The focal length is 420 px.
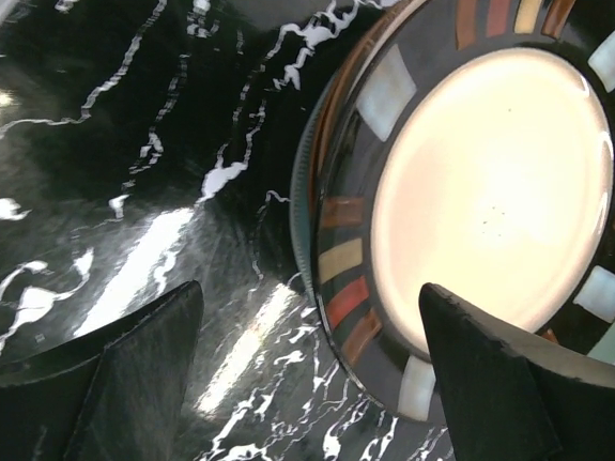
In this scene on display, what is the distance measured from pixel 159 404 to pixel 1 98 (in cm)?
15.1

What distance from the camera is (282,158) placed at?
0.243 meters

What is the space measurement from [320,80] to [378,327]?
143mm

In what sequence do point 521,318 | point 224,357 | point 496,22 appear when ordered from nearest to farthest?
point 496,22 → point 521,318 → point 224,357

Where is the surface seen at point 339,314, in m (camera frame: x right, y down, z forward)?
(0.013, 0.035, 0.172)

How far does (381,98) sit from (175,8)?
0.368 feet

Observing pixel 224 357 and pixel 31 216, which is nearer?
pixel 31 216

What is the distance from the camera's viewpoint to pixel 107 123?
0.645 ft

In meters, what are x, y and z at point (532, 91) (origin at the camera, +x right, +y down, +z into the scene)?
(0.107, -0.066, 0.196)

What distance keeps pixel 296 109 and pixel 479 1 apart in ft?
0.358

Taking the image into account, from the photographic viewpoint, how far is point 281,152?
0.793 feet

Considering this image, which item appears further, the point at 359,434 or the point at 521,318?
the point at 359,434

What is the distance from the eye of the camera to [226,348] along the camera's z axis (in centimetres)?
26.2

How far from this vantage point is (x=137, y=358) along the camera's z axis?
0.305 ft

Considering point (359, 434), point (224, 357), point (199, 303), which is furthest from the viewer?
point (359, 434)

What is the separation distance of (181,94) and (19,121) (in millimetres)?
70

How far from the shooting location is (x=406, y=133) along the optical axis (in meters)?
0.174

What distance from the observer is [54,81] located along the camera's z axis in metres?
0.183

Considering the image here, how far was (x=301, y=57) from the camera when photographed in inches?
9.12

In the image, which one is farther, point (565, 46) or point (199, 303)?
point (565, 46)

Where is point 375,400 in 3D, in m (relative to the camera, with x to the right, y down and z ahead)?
(0.031, 0.077, 0.187)

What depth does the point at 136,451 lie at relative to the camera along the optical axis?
93 millimetres

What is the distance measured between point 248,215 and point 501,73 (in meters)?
0.148
